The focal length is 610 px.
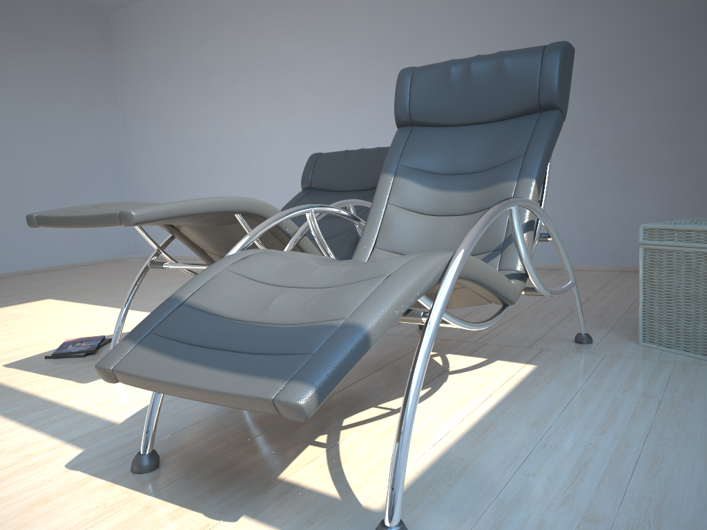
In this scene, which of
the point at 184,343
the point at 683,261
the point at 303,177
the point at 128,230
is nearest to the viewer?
the point at 184,343

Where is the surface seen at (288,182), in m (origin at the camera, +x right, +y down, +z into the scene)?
(-0.65, -0.83, 6.14)

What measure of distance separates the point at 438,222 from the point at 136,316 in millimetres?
2276

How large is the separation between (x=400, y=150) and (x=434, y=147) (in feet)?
0.48

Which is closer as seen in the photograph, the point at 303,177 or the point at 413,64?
the point at 303,177

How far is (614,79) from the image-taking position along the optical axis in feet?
14.5

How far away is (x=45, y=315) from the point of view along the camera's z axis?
4005 millimetres

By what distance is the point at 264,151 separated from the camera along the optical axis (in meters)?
6.25

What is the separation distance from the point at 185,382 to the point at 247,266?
512 millimetres

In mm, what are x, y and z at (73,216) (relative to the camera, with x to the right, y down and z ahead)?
(-962, -167, 2104)

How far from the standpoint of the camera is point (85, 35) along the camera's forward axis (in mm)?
6994

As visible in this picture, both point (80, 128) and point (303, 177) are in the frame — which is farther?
point (80, 128)

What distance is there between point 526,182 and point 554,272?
8.82 feet

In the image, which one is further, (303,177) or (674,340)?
(303,177)

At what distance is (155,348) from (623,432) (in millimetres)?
1286

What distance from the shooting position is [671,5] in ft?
13.6

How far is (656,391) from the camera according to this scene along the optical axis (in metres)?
2.03

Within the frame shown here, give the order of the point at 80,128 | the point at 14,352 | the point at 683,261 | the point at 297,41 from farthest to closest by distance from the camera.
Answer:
the point at 80,128 > the point at 297,41 > the point at 14,352 > the point at 683,261

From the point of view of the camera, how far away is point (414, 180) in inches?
97.8

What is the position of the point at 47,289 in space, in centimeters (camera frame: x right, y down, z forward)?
(-262, 21, 523)

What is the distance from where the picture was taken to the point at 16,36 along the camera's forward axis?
20.8ft

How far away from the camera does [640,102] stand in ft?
14.2

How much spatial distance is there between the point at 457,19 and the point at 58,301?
381 centimetres
